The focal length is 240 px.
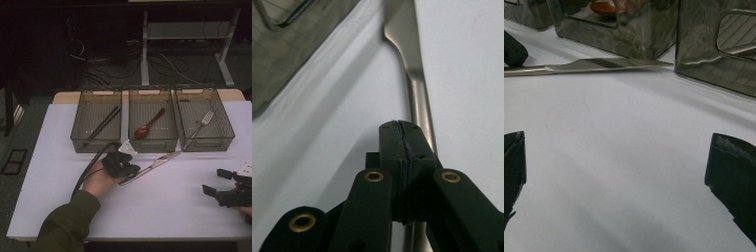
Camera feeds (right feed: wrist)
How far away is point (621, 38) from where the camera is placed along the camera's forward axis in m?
0.231

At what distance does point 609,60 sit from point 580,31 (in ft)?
0.183

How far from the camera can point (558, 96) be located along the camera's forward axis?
0.214 m

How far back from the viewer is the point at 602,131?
18.0 centimetres

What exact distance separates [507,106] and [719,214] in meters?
0.192

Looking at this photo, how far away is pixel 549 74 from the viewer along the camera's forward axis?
24.1 cm

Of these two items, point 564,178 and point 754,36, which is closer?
point 564,178

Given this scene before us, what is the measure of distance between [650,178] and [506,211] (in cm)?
9.4

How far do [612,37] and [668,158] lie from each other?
0.464 ft

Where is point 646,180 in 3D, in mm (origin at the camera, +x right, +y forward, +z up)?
(9, 149, -34)

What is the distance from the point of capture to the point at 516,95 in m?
0.222

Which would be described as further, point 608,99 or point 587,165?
point 608,99

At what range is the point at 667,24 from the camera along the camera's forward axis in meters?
0.228

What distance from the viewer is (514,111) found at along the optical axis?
0.673ft

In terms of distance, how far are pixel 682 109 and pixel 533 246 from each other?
138 millimetres

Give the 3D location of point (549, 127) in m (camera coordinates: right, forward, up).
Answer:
(-0.066, 0.188, -0.001)

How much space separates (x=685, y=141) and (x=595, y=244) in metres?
0.088

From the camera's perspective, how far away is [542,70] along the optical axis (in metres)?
0.241

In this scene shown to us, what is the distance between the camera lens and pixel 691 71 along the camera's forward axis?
210mm

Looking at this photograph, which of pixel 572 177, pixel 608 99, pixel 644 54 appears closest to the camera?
pixel 572 177

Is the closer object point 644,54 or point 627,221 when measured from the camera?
point 627,221

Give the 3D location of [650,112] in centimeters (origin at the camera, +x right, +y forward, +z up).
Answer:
(1.5, 18.9, 1.0)

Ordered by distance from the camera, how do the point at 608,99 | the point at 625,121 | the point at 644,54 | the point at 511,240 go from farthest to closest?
the point at 644,54, the point at 608,99, the point at 625,121, the point at 511,240
